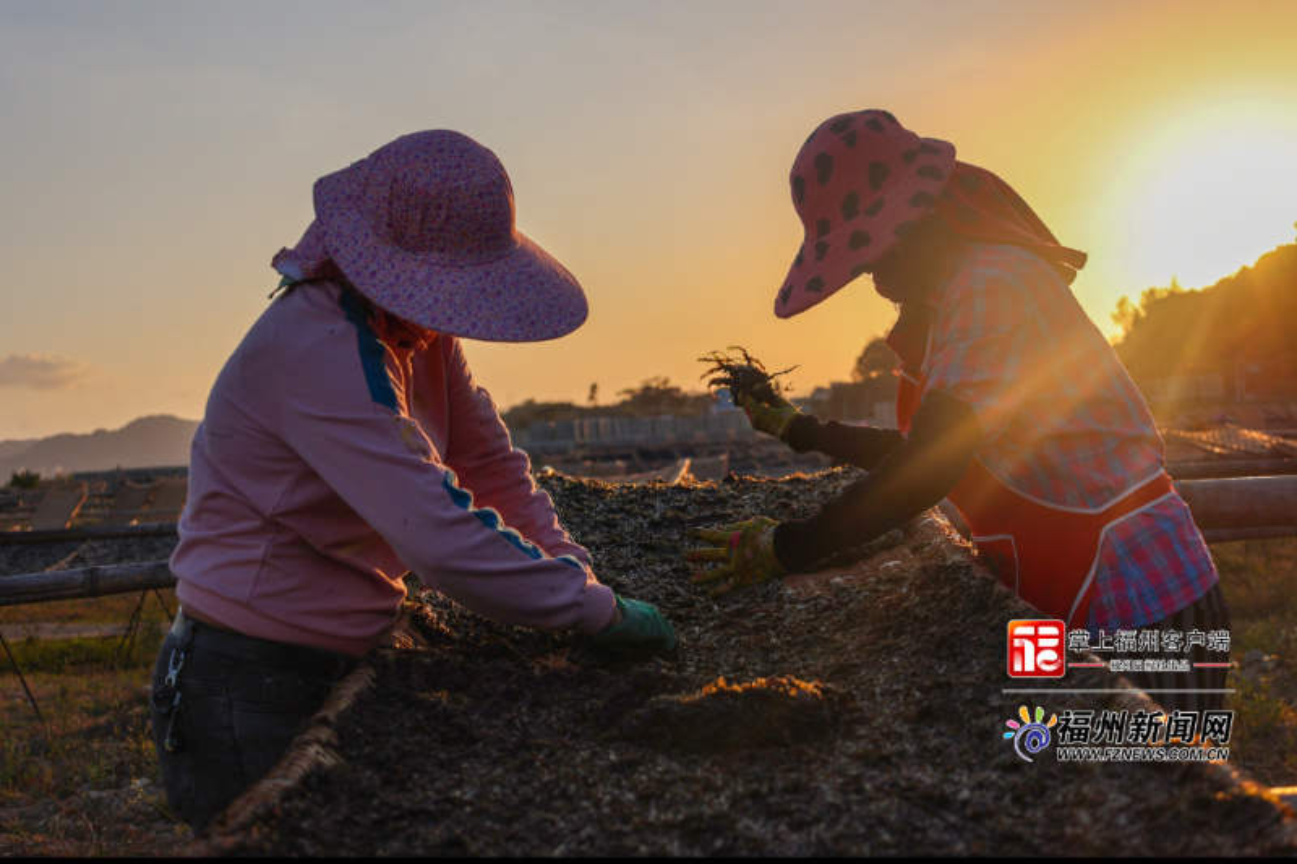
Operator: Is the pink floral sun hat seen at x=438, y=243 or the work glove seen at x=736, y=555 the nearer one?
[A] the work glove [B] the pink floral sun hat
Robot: [B] the pink floral sun hat
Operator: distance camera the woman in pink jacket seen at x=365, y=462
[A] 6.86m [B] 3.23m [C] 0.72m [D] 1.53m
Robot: [D] 1.53m
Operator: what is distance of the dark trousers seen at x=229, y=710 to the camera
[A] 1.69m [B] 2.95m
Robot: [A] 1.69m
